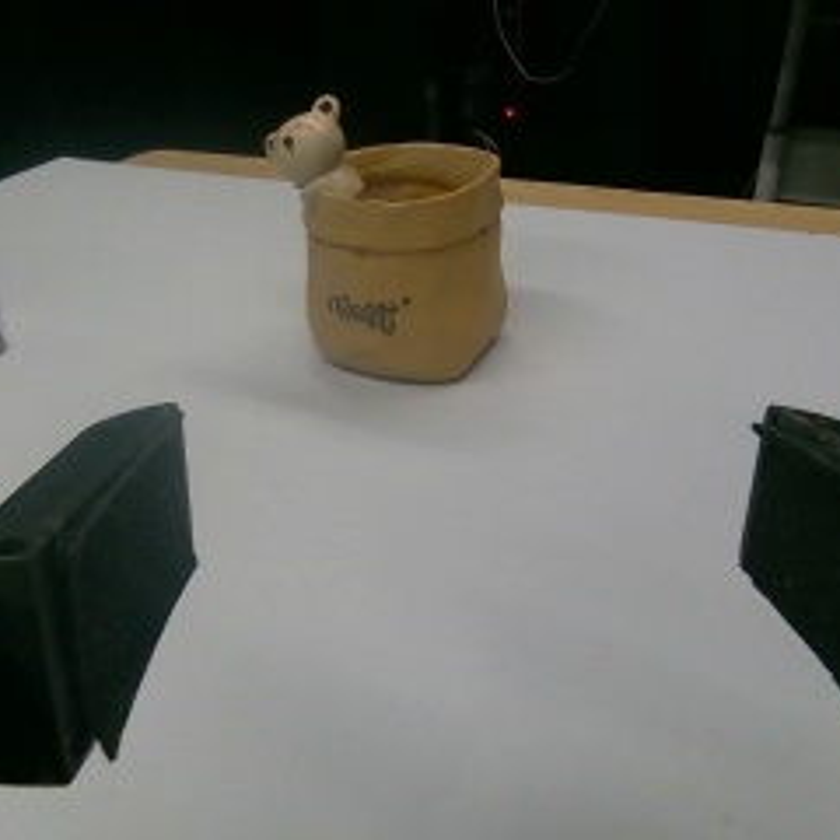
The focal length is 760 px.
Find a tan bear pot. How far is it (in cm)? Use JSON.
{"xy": [404, 239], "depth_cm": 27.2}
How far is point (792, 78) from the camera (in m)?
1.44
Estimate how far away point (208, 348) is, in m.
0.35
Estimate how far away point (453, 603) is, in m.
0.21
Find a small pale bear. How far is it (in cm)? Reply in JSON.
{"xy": [306, 145], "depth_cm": 27.2}
